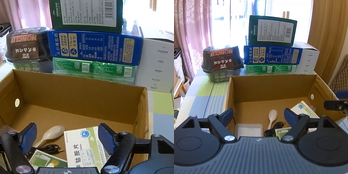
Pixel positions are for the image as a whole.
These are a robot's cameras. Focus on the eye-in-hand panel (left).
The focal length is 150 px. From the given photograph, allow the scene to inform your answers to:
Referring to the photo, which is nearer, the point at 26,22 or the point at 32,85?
the point at 32,85

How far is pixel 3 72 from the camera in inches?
23.24

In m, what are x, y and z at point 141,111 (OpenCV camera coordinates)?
(0.102, 0.045, 0.266)

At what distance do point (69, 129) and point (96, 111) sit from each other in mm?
81

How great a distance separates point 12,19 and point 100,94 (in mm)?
1507

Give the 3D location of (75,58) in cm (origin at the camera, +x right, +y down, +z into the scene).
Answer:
(-3.6, -8.9, 45.8)

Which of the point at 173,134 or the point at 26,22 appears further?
the point at 26,22

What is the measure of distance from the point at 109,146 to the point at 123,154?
30 mm

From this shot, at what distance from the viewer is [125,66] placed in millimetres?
429

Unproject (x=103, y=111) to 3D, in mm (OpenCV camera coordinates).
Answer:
(40, 60, 367)

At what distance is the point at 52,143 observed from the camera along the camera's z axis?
33.3 cm

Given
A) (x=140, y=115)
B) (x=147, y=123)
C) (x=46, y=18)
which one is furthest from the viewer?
(x=46, y=18)

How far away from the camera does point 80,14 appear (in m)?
0.368

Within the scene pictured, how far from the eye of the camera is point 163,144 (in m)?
0.080

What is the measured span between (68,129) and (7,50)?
1.191ft

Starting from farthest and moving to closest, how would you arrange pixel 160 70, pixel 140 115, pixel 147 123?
pixel 160 70 → pixel 140 115 → pixel 147 123

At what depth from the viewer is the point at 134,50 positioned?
1.295 ft

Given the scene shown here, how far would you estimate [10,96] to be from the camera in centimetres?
35.8

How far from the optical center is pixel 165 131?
0.355 m

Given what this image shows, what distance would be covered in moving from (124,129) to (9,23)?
5.141 ft

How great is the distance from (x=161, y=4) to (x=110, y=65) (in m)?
0.545

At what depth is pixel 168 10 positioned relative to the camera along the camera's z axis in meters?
0.547

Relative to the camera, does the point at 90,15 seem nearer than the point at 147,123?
No
